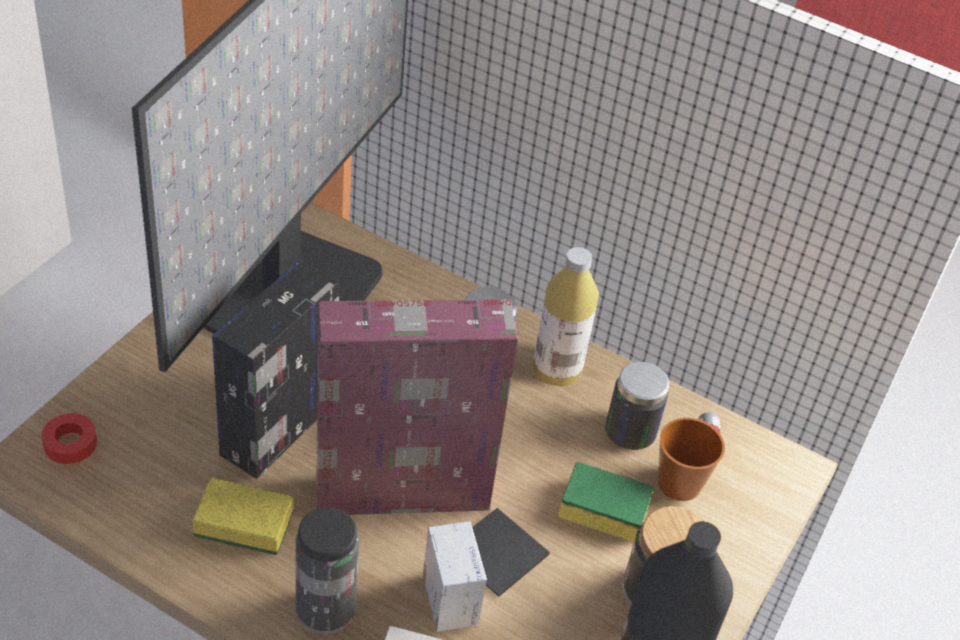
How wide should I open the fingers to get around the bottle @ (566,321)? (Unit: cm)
6 cm

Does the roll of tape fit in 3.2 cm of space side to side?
No

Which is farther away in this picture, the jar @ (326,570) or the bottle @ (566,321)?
The bottle

